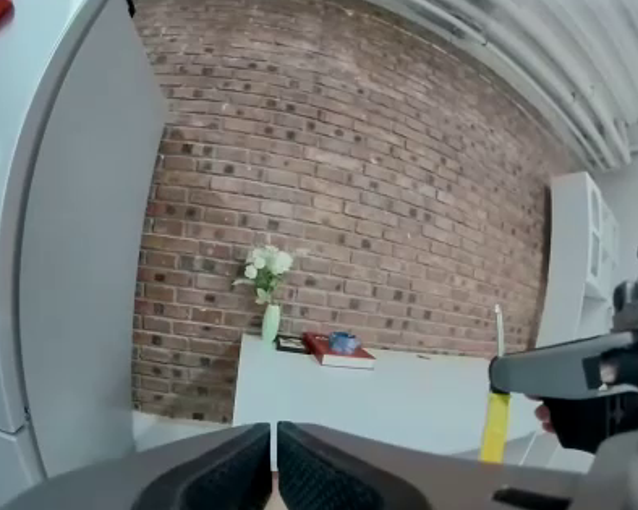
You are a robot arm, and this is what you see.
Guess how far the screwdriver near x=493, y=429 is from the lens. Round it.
14 cm, roughly.

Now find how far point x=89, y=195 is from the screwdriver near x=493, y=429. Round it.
Somewhere around 69 cm.

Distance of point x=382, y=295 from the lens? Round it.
Depth: 99 cm.

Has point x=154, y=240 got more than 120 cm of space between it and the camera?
no

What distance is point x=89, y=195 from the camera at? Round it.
About 38 cm.

